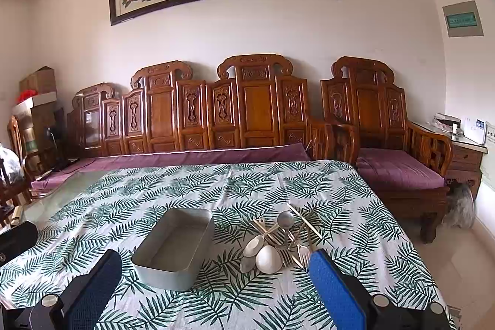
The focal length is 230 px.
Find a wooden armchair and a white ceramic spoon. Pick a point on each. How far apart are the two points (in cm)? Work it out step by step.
Wooden armchair: pixel (392, 160), depth ≈ 105.5 cm
White ceramic spoon: pixel (268, 259), depth ≈ 41.8 cm
Difference across the image ≈ 98.8 cm
Depth difference = 105.5 - 41.8 = 63.7 cm
Distance = √(difference across the image² + depth difference²) = √(98.8² + 63.7²) = 117.6 cm
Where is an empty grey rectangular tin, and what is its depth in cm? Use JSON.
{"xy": [176, 248], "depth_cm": 50.6}
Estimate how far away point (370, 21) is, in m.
1.061
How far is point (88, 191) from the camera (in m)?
0.867
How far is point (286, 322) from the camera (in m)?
0.307
